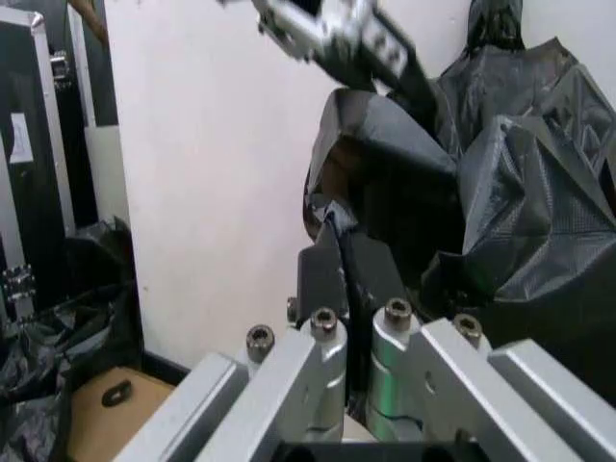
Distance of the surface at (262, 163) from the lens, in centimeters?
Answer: About 57.5 cm.
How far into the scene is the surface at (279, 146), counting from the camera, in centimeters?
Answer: 55.4 cm or so.
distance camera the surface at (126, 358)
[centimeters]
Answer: 79.6 cm or so.
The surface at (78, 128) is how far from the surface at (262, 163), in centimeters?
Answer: roughly 95.6 cm
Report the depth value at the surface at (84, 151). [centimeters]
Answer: The camera is 111.6 cm from the surface at (84, 151).
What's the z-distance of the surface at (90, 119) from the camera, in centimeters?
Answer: I'd say 126.6 cm.
